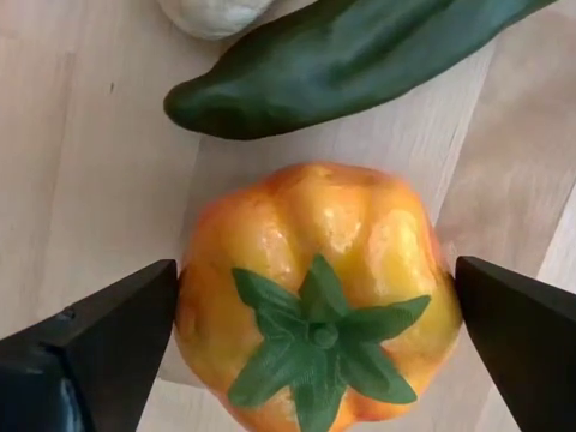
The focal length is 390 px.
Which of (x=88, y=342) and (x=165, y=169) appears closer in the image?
(x=88, y=342)

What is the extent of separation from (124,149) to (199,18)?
0.052 meters

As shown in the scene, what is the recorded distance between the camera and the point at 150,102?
0.134 m

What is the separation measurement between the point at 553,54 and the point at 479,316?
106 millimetres

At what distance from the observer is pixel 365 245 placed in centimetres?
9.2

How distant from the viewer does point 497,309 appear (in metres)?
0.089

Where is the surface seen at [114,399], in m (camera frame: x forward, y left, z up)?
(0.074, 0.034, -0.036)

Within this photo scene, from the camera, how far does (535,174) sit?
0.493 ft

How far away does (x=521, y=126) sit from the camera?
0.480 ft

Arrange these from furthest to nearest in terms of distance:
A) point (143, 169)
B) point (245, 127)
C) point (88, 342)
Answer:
1. point (143, 169)
2. point (245, 127)
3. point (88, 342)

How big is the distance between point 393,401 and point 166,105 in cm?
10.1

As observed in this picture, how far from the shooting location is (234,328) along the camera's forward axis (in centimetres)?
9.2

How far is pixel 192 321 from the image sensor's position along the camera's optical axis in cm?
9.7

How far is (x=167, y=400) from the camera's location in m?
0.157

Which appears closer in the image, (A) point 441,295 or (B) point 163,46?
(A) point 441,295

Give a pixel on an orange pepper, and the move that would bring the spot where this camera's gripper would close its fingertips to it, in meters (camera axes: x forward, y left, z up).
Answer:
(318,282), offset (-0.019, 0.000, 0.003)

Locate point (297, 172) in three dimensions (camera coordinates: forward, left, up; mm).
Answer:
(100, -2, 11)

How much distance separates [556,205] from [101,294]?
16.2 cm
